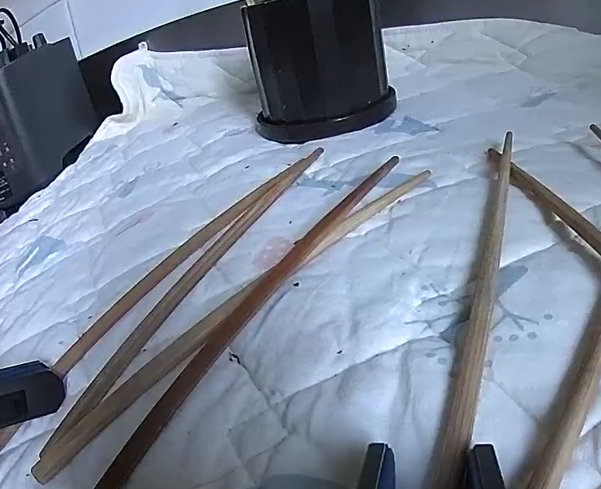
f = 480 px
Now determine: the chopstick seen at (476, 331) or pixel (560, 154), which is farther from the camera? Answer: pixel (560, 154)
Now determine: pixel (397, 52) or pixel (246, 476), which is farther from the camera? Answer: pixel (397, 52)
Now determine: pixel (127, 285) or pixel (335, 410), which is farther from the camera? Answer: pixel (127, 285)
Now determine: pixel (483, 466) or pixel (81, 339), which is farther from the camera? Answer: pixel (81, 339)
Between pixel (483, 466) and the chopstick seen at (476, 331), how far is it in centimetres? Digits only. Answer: 5.9
